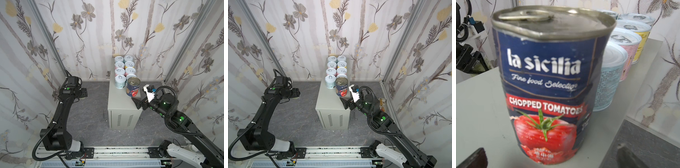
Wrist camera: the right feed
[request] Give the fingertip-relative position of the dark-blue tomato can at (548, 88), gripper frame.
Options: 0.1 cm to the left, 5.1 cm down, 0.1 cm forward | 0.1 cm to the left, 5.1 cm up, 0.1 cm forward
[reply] 0.1 cm to the left, 5.1 cm up, 0.1 cm forward
